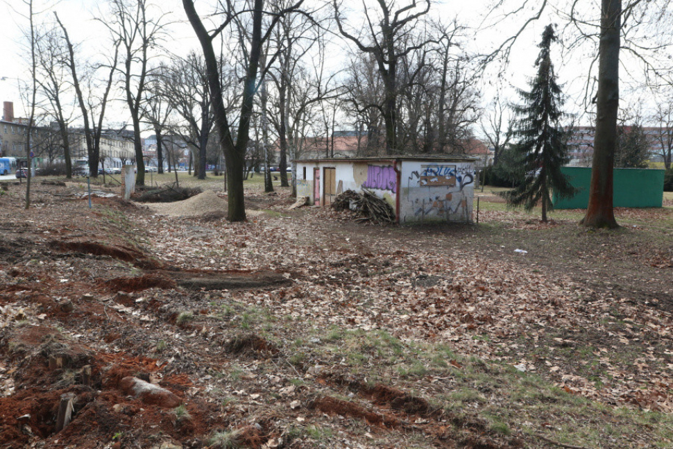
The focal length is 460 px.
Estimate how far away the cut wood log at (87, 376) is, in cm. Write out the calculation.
Opposite edges: (87, 364), (86, 385)
True span ~ 17.2 cm
Span in the image = sqrt((87 - 86)**2 + (385 - 364)**2) = 21 px
Distance from the camera = focal length * true span / span in the image = 460 * 17.2 / 21 = 376.8 cm
